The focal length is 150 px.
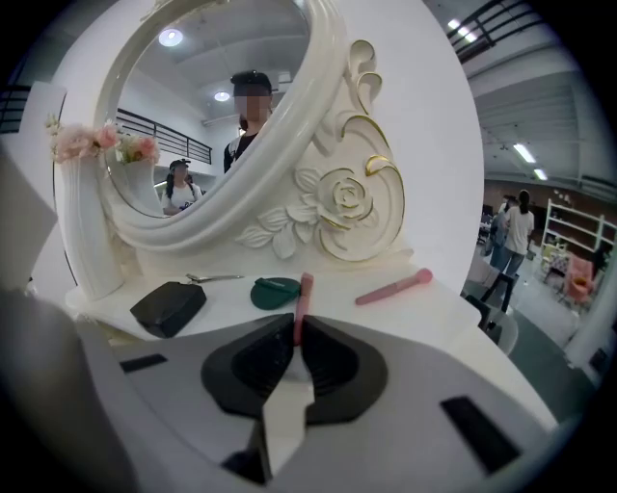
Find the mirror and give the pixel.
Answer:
(193,136)

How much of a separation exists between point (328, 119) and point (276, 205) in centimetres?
11.4

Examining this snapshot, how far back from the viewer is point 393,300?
0.131m

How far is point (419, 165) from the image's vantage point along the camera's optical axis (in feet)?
0.510

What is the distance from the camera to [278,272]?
18.9 cm

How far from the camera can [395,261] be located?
0.181 m

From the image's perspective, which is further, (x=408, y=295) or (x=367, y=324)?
(x=408, y=295)

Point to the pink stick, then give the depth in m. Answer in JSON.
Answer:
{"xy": [303, 294], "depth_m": 0.148}

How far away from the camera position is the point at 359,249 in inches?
7.02

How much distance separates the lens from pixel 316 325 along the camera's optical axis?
0.288 feet

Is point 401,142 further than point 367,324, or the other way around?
point 401,142

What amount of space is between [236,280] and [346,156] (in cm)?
20.4

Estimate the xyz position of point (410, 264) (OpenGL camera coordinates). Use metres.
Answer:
(0.156, -0.026, -0.180)

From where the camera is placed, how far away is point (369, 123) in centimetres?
12.9

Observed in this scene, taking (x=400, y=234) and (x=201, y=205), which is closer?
(x=201, y=205)

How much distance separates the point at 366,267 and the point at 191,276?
24.7 cm

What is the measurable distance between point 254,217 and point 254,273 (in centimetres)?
7.7

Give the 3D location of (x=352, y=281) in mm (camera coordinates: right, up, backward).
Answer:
(60, -42, -164)

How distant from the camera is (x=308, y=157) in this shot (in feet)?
0.475

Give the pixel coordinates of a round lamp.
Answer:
[172, 38]
